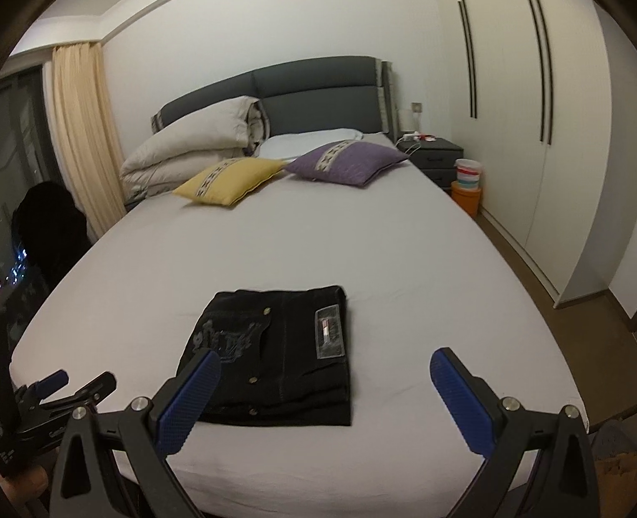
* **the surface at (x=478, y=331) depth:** 33.7 cm
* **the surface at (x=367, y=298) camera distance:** 43.7 cm
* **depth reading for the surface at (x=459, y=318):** 36.8 cm
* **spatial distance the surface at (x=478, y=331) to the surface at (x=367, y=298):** 20.0 cm
